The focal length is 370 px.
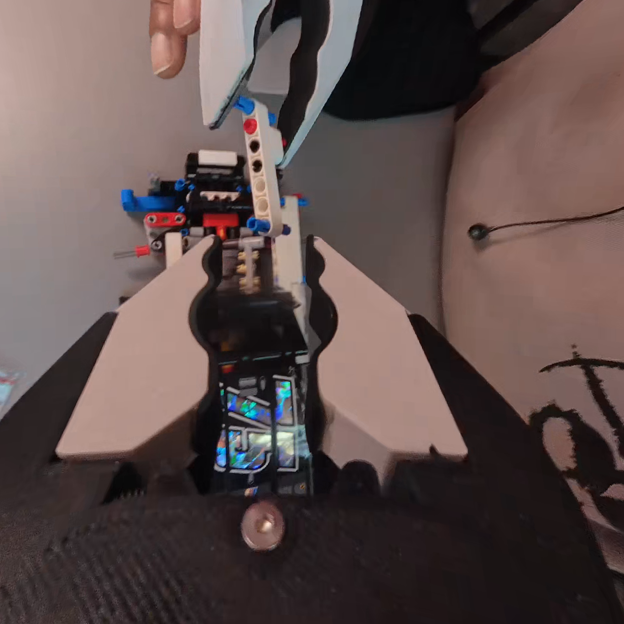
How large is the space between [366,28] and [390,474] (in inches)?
7.66

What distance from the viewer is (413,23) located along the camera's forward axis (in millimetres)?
296

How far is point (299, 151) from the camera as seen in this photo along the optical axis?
276 mm

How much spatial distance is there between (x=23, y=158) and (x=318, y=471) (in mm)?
262

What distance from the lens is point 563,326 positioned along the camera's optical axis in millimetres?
254

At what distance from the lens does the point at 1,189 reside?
7.51 inches

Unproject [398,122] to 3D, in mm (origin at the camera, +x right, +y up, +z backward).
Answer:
(72, 168, -317)

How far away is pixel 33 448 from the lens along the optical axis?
2.37 inches

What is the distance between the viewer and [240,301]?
0.689ft

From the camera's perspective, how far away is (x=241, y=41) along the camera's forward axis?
0.120m

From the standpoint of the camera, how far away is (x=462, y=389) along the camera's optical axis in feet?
0.267

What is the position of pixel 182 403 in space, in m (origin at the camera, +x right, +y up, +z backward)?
(-0.026, -0.017, -0.070)

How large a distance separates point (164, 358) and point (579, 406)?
258 mm

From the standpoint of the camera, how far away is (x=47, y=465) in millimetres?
59

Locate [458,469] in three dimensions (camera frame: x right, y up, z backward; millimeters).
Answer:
(23, -25, -68)
